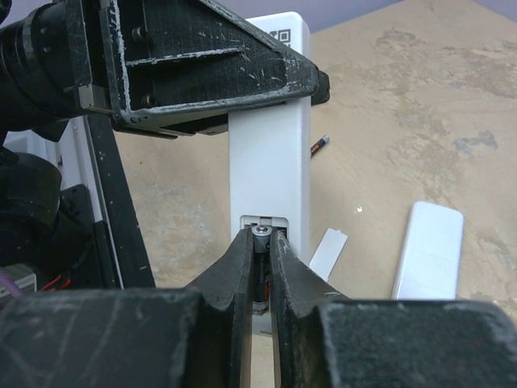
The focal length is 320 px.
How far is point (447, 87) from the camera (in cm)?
47.6
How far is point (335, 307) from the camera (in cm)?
3.3
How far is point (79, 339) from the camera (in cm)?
3.1
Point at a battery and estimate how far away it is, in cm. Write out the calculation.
Location: (261, 232)
Edges: (262, 225), (262, 312)
Size in pixels = 312 - 225 = 87 px
Actual size ~ 3.8 cm
Depth = focal length * actual size / size in pixels = 320 * 3.8 / 87 = 14.0 cm
